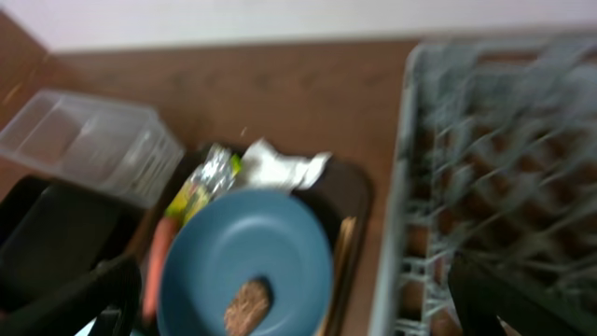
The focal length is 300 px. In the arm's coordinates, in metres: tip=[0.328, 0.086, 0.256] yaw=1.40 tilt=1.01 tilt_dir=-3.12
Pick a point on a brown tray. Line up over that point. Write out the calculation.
Brown tray: at (337, 197)
Going straight down, the gripper lands at: (371, 329)
Error right in the picture ~ -0.024 m
Error up in the picture ~ 0.152 m
Picture right, in the arm's axes = (cos(yaw), sin(yaw)) = (cos(1.40), sin(1.40)) = (0.170, 0.985)
Picture up, in the arm's axes = (-sin(yaw), cos(yaw)) = (-0.985, 0.170)
Move = error right * picture right + error up * picture up = -0.024 * (0.170, 0.985) + 0.152 * (-0.985, 0.170) = (-0.154, 0.002) m
Target = tip + move = (0.328, 0.086) + (-0.154, 0.002) = (0.174, 0.088) m
Distance to move = sqrt((-0.154)**2 + 0.002**2) = 0.154 m
Lined up already (within 0.02 m)? 0.154 >= 0.02, so no
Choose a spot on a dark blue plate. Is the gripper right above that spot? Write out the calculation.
Dark blue plate: at (252, 238)
Going straight down, the gripper lands at: (371, 329)
Error right in the picture ~ -0.137 m
Error up in the picture ~ 0.106 m
Picture right, in the arm's axes = (cos(yaw), sin(yaw)) = (cos(1.40), sin(1.40)) = (0.170, 0.985)
Picture up, in the arm's axes = (-sin(yaw), cos(yaw)) = (-0.985, 0.170)
Move = error right * picture right + error up * picture up = -0.137 * (0.170, 0.985) + 0.106 * (-0.985, 0.170) = (-0.128, -0.117) m
Target = tip + move = (0.328, 0.086) + (-0.128, -0.117) = (0.200, -0.031) m
Distance to move = sqrt((-0.128)**2 + (-0.117)**2) = 0.173 m
Lined up (within 0.02 m)? 0.173 >= 0.02, so no
